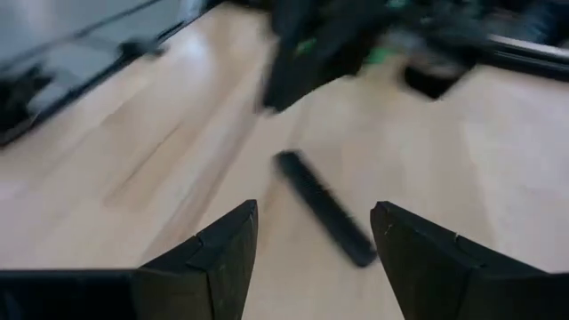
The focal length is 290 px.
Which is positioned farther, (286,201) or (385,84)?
(385,84)

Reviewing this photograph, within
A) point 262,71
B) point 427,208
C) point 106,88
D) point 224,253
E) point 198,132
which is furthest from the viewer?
point 262,71

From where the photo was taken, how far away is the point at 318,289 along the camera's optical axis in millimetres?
196

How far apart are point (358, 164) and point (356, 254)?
0.10 metres

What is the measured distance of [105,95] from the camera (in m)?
0.32

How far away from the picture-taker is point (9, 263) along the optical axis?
7.28 inches

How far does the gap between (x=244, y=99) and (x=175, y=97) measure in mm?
79

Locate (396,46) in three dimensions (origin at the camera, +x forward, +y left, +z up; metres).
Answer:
(0.170, -0.065, 0.069)

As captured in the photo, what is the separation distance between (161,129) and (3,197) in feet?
0.43

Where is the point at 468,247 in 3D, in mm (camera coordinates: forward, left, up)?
(68, -43, -20)

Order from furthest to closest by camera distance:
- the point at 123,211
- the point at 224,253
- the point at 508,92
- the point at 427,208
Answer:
1. the point at 508,92
2. the point at 427,208
3. the point at 123,211
4. the point at 224,253

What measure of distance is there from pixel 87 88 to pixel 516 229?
45.6cm

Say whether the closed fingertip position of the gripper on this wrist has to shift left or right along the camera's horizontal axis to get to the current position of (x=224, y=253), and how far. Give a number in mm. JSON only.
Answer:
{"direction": "left", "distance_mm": 25}

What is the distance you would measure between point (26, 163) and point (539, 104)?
0.62m

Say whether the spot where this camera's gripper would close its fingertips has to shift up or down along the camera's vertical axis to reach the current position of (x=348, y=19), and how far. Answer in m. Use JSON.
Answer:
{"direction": "up", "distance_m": 0.093}

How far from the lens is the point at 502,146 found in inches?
13.24

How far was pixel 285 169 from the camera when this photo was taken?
27.1 cm

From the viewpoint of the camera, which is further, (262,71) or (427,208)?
(262,71)

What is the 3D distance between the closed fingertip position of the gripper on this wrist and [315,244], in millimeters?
119

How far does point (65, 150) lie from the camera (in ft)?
0.84

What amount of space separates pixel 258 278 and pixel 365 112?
0.789 ft

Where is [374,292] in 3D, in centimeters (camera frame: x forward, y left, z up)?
(19.8, -6.0, -9.0)

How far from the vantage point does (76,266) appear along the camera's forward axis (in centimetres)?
18.8

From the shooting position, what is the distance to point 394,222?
87mm

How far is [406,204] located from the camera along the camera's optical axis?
0.843 ft

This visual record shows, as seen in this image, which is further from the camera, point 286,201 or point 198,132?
point 198,132

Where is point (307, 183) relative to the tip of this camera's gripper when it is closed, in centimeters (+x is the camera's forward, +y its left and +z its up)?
(15.1, -0.7, 0.0)
